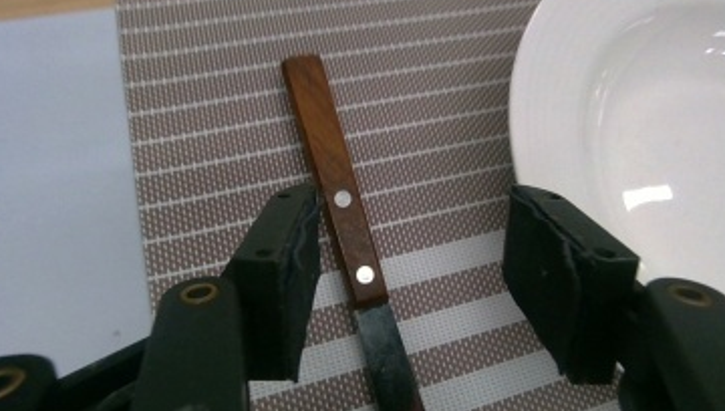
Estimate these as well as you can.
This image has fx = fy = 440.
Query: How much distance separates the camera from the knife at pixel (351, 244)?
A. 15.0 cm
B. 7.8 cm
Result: A
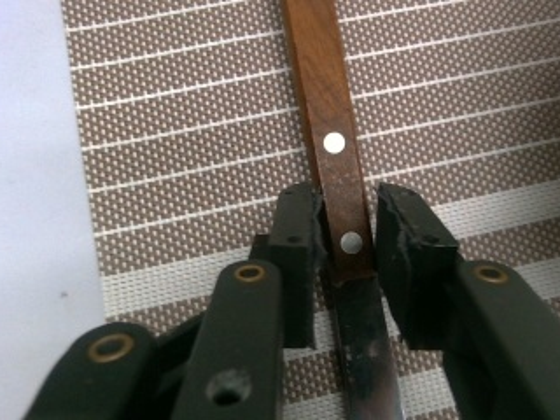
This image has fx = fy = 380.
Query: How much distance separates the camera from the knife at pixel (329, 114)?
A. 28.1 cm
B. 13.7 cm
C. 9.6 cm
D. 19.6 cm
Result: C
